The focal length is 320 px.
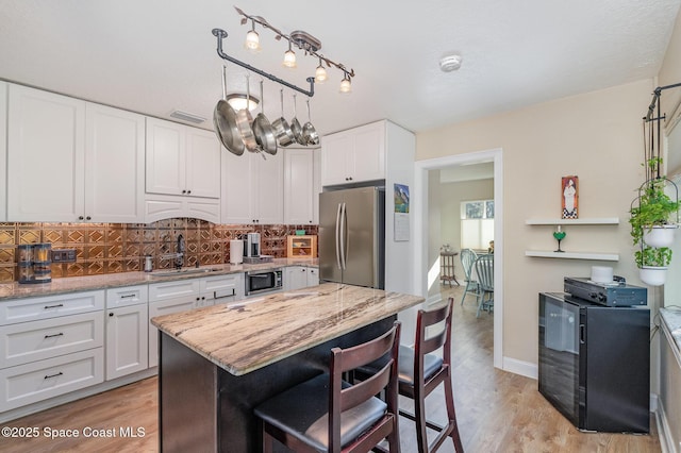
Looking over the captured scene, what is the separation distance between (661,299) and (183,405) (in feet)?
10.2

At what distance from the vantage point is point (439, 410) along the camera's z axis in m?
2.32

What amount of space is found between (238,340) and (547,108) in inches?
122

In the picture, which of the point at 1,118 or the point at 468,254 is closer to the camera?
the point at 1,118

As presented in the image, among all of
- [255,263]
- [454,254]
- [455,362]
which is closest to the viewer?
[455,362]

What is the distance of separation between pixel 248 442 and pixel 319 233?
2410mm

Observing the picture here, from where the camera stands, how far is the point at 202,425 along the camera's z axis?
1.28m

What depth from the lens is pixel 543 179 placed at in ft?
9.21

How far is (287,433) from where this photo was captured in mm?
1185

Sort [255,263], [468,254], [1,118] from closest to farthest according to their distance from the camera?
1. [1,118]
2. [255,263]
3. [468,254]

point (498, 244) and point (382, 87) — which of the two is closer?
point (382, 87)

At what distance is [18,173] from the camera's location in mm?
2402

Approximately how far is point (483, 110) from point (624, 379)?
2.34m

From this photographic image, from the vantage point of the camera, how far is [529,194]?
2.88 meters

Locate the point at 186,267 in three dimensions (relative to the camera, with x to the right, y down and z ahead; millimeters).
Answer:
(-1740, 464, 3566)

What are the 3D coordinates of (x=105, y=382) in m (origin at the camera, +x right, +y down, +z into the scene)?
(-1.93, 1.28, 2.59)

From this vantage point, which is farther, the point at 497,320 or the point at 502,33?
the point at 497,320

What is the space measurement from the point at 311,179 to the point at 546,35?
292 centimetres

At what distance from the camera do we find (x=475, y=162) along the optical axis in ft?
10.7

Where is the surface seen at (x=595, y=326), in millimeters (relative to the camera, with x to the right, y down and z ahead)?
(1706, 673, 2109)

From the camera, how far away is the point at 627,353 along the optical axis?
2.08m

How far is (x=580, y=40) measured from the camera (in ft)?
6.17

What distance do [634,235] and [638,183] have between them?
555 mm
